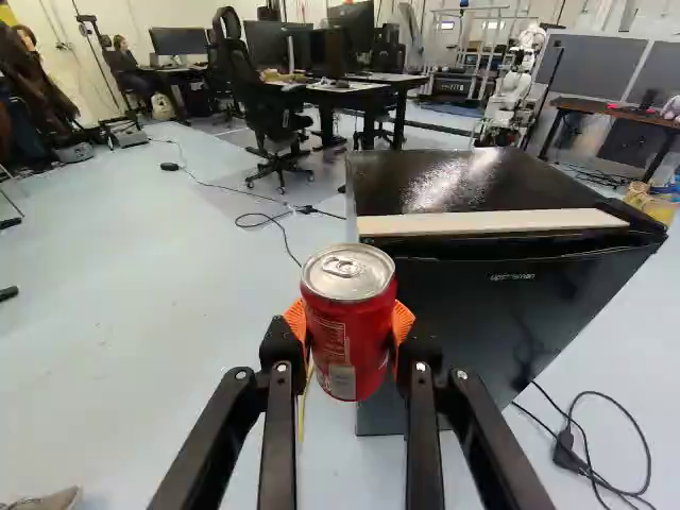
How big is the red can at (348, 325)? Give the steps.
Real size ≈ 11.0 cm
Edges: (348, 243), (348, 400)
Apparent size = 400 - 243 = 157 px
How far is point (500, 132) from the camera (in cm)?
265.1
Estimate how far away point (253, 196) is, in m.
2.211
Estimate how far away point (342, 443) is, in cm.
83.1
